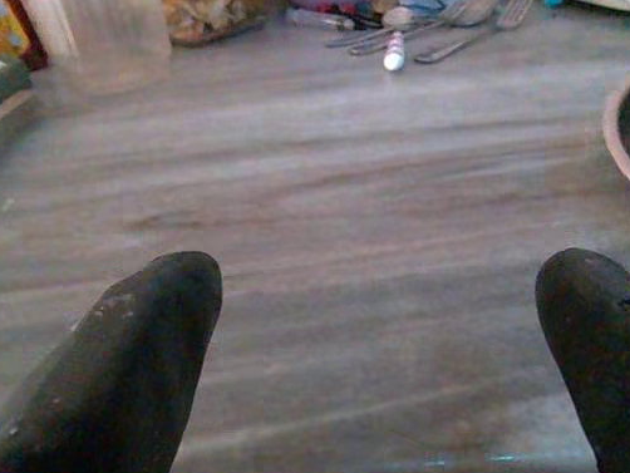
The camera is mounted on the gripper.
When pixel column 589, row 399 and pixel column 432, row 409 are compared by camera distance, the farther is pixel column 432, row 409.
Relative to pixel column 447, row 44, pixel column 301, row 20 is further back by 3 inches.
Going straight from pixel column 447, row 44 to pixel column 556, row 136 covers 7 inches.
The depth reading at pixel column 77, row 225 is 9 inches.
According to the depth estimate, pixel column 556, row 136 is 10 inches from the camera.
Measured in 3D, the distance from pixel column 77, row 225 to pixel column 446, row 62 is 11 inches.
